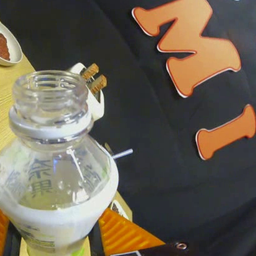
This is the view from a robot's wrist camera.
- Camera-to-point <109, 248> range? (Unit: m)
= 0.087
- Depth estimate for point <57, 188>, please. (Unit: m)
= 0.077
- What distance is there between point <52, 28> and point <144, 111>? (Unit: m)
= 0.451
- What's farther from the viewpoint: point <23, 189> or point <144, 111>?
= point <144, 111>
- How much distance separates the camera from point <4, 172>? (Unit: m)
= 0.075
- Measure the straight-line distance from point <4, 172> to point <228, 108>. (Unit: m)
= 0.791
- What distance is point <52, 28> from the camera at? (Unit: m)
= 0.573
- For the log: distance between point <23, 189> and point <109, 248>? (Unit: m)
= 0.056
